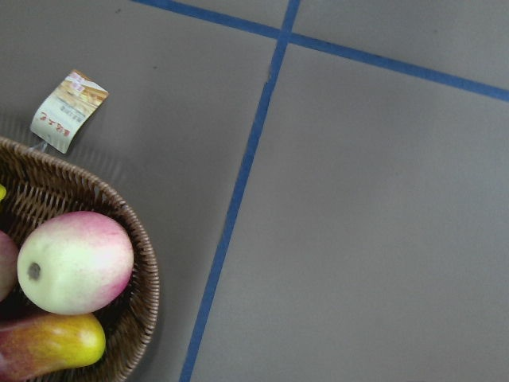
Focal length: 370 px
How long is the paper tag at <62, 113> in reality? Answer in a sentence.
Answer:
The physical length of the paper tag at <62, 113> comes to roughly 7.0 cm.
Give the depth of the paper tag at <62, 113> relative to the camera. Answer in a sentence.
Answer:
The range from the camera to the paper tag at <62, 113> is 34.2 cm.
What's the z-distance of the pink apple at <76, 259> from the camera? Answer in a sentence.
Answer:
The depth of the pink apple at <76, 259> is 26.8 cm.
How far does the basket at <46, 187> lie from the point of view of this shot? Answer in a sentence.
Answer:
From the lens, the basket at <46, 187> is about 33.9 cm away.
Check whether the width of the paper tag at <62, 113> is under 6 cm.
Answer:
Yes
